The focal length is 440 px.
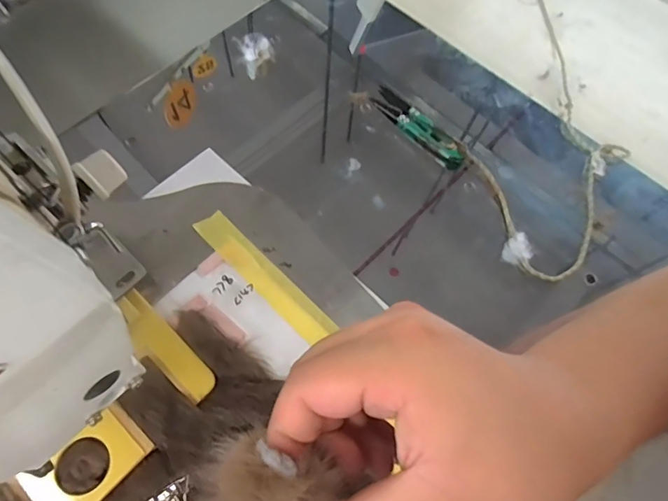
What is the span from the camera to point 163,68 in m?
0.411

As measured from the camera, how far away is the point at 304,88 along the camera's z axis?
0.421 m

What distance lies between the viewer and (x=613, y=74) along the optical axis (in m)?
0.456

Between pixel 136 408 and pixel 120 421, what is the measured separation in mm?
12

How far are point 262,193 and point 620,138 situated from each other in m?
0.350

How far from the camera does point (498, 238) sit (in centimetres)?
36.6

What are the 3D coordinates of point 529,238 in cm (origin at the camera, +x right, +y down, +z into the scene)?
(15.7, -0.9, 35.3)

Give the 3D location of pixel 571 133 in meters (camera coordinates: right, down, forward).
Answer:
(0.220, -0.109, 0.407)

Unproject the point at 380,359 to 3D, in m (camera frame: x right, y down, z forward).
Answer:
(0.016, 0.038, 0.154)

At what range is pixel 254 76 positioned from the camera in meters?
0.429

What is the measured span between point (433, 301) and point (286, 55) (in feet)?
0.916

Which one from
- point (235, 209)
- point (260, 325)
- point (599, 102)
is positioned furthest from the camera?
point (599, 102)

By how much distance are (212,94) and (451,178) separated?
232 millimetres

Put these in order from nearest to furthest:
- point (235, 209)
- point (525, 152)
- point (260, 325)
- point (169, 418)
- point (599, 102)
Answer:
point (169, 418), point (260, 325), point (235, 209), point (525, 152), point (599, 102)

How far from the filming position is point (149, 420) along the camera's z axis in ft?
0.933

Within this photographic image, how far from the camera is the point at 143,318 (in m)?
0.311

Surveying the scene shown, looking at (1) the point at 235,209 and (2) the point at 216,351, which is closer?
(2) the point at 216,351

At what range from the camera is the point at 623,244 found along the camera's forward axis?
367 millimetres

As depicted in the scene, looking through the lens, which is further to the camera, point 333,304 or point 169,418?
point 333,304

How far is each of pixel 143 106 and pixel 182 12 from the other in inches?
4.89

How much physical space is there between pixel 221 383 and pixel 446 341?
0.188 m

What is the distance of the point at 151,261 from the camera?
33.6cm
